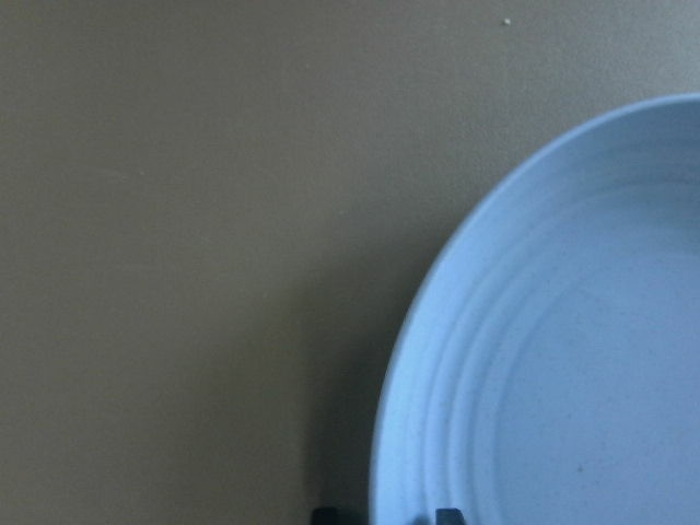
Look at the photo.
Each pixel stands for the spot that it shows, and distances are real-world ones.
pixel (674, 46)–pixel (302, 505) distance = 8 inches
sensor-to-pixel (503, 477) distance = 6 inches
pixel (674, 46) depth value = 7 inches
straight-line distance pixel (398, 321) to pixel (621, 289) = 3 inches
range to pixel (621, 289) = 7 inches
depth of pixel (398, 321) = 6 inches
distance camera to pixel (595, 127) = 6 inches
pixel (403, 159) observed depth = 6 inches
